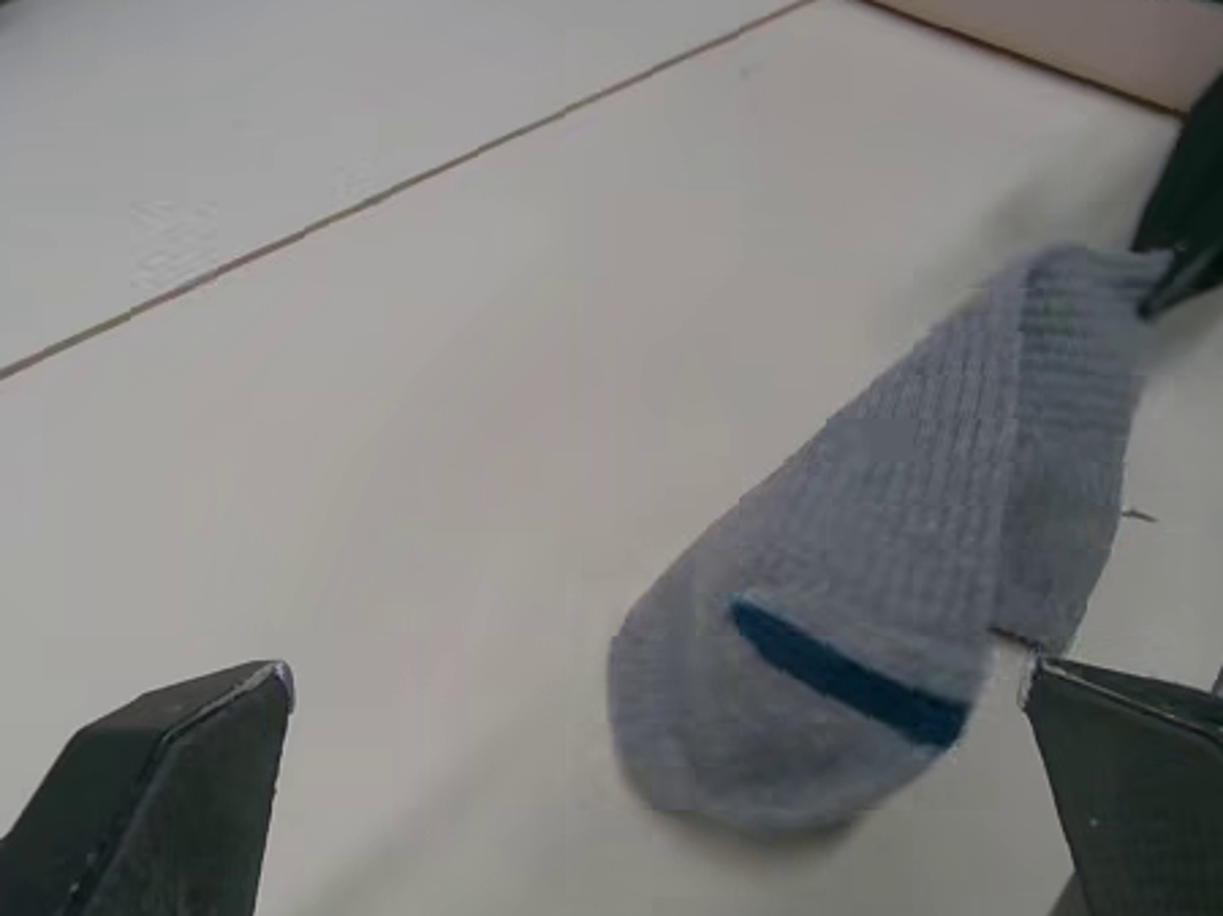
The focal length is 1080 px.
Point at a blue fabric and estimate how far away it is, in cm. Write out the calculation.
Position in the image: (911, 713)
Endpoints: (737, 627), (961, 733)
Span in the image = √((961 − 737)² + (733 − 627)²) = 248 px
Physical span ≈ 3.9 cm
Distance from the camera = focal length × physical span ÷ span in the image = 1080 × 3.9 ÷ 248 = 17.0 cm
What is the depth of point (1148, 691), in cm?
8.5
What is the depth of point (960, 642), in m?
0.17
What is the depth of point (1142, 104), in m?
0.37
